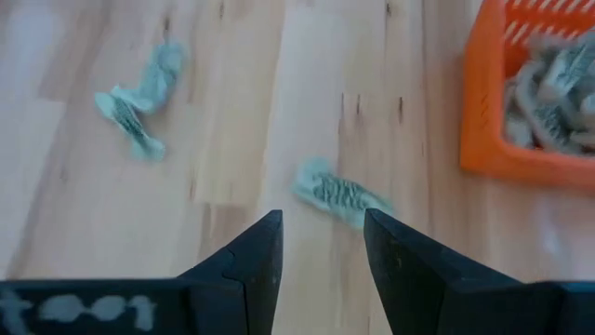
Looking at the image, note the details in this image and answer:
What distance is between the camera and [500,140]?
0.120m

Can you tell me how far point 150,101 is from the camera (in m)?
0.180

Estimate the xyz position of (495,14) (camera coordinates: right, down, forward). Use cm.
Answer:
(9.2, -7.3, 13.9)

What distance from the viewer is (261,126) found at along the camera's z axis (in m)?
0.186

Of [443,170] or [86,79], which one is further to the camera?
[86,79]

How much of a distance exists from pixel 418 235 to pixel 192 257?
126 mm

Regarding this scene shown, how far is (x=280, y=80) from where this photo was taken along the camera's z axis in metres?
0.195

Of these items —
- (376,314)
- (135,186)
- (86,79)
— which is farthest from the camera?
(86,79)

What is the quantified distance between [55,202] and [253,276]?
0.570 ft

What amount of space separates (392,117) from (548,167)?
82 mm

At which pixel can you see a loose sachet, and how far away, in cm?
(340, 194), 16.4 cm

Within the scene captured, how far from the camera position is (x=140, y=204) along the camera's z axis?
173 millimetres

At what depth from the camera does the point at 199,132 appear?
0.185m

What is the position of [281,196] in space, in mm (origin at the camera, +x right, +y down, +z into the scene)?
(-11, 15, 173)

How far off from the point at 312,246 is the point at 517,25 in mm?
180

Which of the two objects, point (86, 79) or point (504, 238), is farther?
point (86, 79)

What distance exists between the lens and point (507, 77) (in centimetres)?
19.1

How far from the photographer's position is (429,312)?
0.065 m
